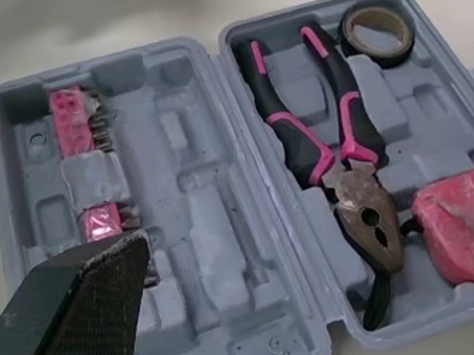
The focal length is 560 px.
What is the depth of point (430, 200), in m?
0.261
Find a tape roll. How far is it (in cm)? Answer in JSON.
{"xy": [370, 28], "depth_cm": 33.1}
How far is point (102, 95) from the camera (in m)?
0.304
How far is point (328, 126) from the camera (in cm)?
29.9
